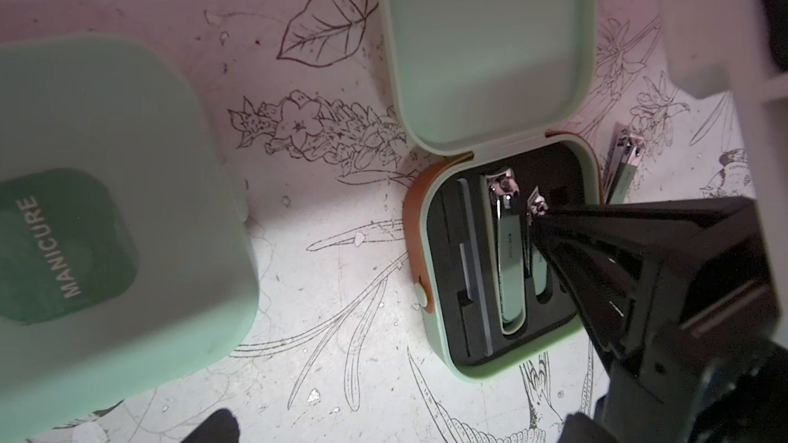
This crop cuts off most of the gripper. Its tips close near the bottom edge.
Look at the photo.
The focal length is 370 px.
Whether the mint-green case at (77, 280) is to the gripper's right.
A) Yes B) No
B
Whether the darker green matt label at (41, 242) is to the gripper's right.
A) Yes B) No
B
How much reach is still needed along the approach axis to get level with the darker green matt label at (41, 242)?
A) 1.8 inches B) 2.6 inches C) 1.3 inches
C
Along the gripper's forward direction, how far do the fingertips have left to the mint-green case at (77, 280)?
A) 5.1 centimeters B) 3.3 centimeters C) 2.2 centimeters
B
